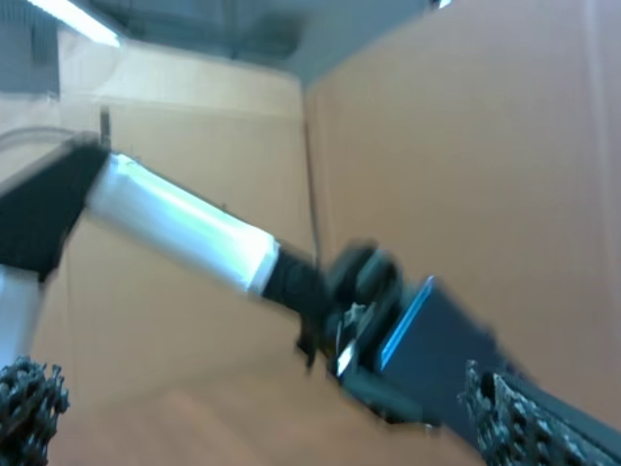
Which is further into the scene, point column 503, row 429 or point column 554, row 197?

Of the two, point column 503, row 429 and point column 554, row 197, the farther is point column 554, row 197.

What's the distance from my viewpoint to point column 260, row 432? In cm, please. A rough figure will do.

The distance from the camera to point column 260, row 432 comes out to 78 cm.

Estimate depth: point column 458, row 423. In cm, please. A rough figure will do.

Along the camera's viewing axis, point column 458, row 423 is 31 cm out.

